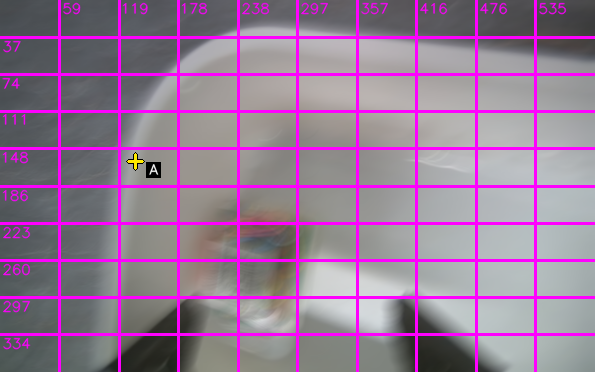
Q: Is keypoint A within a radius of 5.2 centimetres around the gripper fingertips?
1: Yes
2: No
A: 2: No
